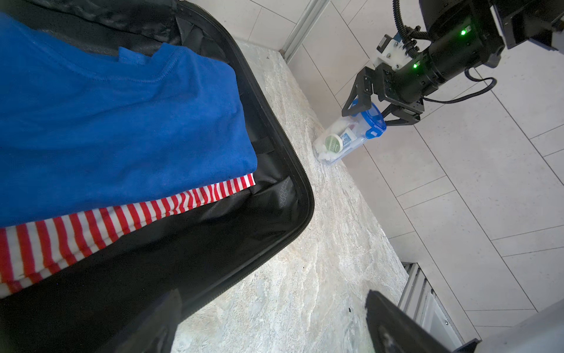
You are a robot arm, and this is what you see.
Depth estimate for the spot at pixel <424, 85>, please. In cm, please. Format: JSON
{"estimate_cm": 32.3}
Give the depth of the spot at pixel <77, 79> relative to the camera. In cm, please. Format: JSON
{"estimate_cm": 18.8}
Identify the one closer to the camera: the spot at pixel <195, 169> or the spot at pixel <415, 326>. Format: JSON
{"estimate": "spot at pixel <415, 326>"}
